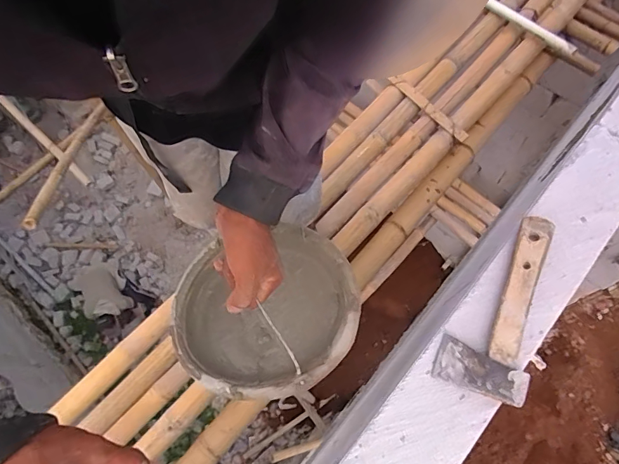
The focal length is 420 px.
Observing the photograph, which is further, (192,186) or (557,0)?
(557,0)

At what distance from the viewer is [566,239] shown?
1.769 feet

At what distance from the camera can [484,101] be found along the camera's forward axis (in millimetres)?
1471

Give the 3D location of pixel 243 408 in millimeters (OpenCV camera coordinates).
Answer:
(-189, 504, 1199)

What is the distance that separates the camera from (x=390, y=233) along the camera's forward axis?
134.2 centimetres

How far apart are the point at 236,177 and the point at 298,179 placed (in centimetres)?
6.1

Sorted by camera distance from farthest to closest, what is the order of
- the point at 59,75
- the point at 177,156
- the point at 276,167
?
the point at 177,156 → the point at 276,167 → the point at 59,75

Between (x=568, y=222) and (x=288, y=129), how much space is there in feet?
1.330

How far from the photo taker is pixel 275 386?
1.808 feet

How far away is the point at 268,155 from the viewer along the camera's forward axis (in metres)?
0.389

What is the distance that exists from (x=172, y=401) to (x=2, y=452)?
3.026ft

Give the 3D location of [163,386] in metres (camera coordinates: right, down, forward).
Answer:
(-0.388, 0.412, 1.123)

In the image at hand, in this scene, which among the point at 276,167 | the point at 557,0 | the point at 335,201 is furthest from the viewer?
the point at 557,0

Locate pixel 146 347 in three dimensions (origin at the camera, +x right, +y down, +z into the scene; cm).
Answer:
(-44.6, 31.5, 115.7)

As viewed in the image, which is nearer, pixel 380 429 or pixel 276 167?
pixel 276 167

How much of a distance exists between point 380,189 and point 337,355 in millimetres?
801

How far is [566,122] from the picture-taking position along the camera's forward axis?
7.449ft

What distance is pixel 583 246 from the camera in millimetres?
530

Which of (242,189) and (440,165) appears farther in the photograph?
(440,165)

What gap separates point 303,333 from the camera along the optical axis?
0.616 metres

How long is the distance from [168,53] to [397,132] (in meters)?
1.191

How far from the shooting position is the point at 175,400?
1.114 meters

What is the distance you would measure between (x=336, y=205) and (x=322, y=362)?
773 mm
